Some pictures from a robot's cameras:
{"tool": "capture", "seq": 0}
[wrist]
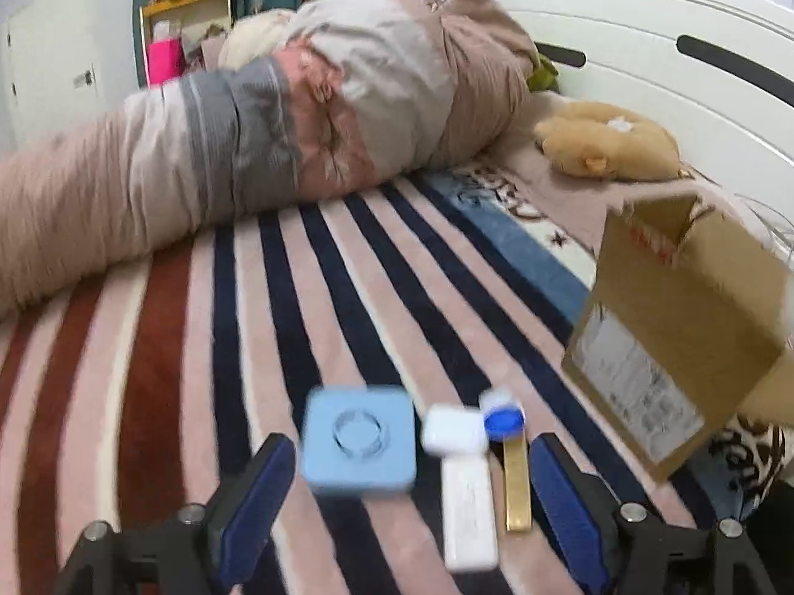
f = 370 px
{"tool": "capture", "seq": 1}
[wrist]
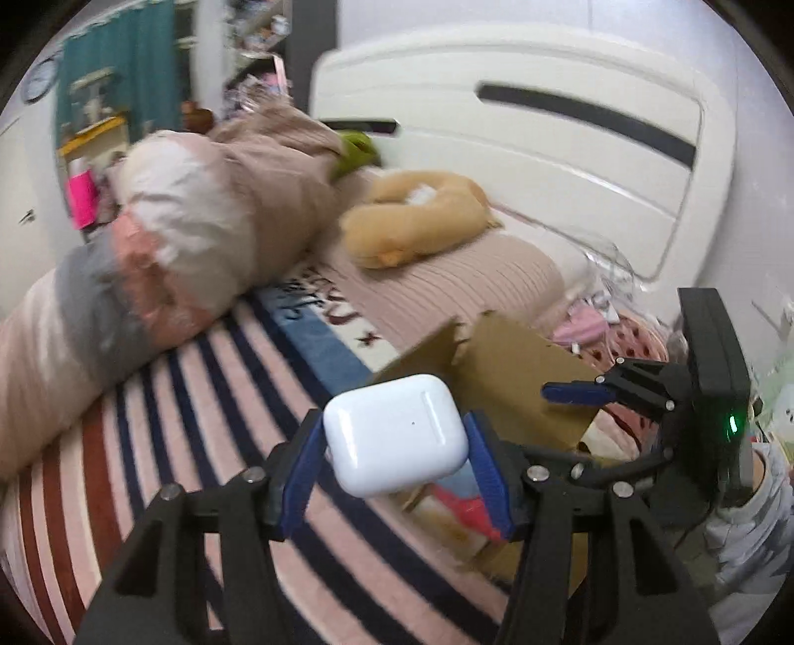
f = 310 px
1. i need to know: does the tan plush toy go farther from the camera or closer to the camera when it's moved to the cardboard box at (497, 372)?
Closer
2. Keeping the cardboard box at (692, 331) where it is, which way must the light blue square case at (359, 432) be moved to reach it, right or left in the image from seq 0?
Right
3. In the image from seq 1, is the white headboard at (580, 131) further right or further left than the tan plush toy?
Right
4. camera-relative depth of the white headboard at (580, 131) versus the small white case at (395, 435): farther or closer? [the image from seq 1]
Farther
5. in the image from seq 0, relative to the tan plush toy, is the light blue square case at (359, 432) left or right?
Left
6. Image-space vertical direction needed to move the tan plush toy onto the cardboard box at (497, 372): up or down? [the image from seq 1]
Down
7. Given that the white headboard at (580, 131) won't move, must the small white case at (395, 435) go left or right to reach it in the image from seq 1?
Right
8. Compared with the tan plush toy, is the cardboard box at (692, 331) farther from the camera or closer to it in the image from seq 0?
Closer
